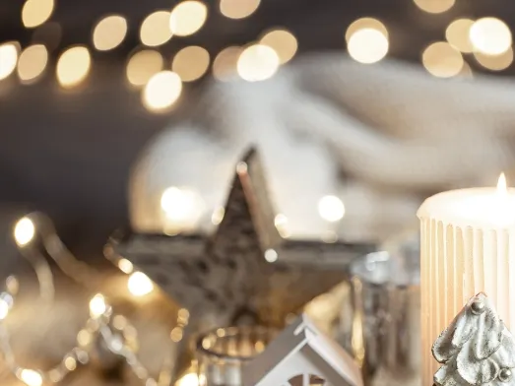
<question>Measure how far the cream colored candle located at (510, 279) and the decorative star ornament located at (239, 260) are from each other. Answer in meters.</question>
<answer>0.194 m</answer>
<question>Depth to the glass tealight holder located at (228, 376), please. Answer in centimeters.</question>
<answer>85.5 cm</answer>
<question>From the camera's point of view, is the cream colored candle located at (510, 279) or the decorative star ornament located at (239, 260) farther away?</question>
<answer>The decorative star ornament</answer>
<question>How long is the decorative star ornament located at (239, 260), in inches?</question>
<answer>5.4 in</answer>
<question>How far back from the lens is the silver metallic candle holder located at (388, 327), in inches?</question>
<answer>34.7 in</answer>
